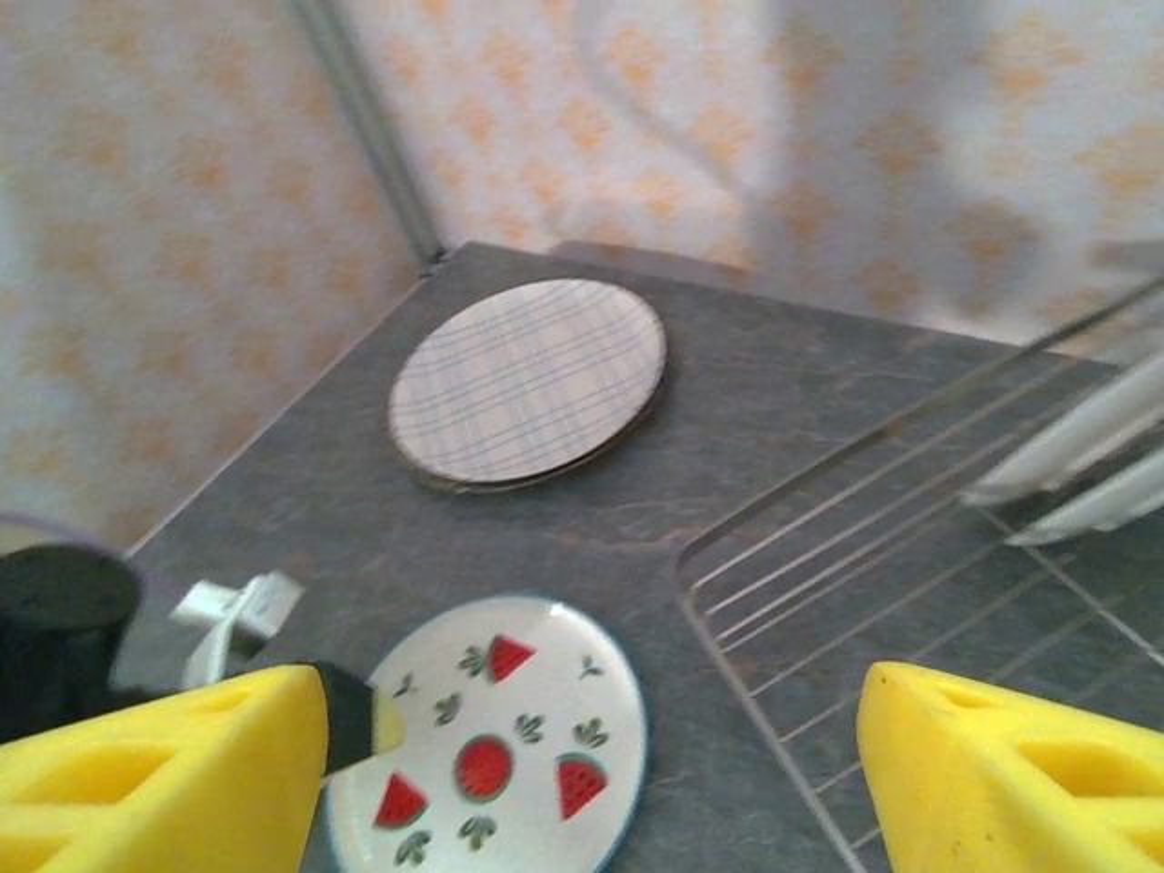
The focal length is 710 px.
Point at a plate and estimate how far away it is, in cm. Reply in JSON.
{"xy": [548, 368], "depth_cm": 64.8}
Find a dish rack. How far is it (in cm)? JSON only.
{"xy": [855, 564], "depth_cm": 47.5}
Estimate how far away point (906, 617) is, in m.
0.44
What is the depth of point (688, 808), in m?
0.40
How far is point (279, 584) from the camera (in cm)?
43.2
